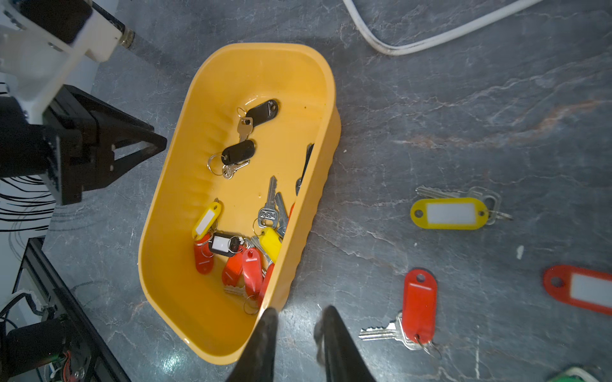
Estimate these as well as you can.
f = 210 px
Prompt: If you scatter-plot the objects' pixel coordinates on matplotlib's default y-up axes without inverting them, which of the red-tagged key at pixel column 419, row 283 or the yellow-tagged key at pixel column 453, row 212 is plotted lower?
Response: the yellow-tagged key

Prompt: Shove the yellow-tagged key at pixel column 453, row 212 away from the yellow tag at pixel column 271, row 243: does it go right or left in this picture?
Response: right

Prompt: If you scanned the image starting at its left edge, which would you reach last, the yellow tag at pixel column 271, row 243 or the red-tagged key at pixel column 419, row 283?
Response: the red-tagged key

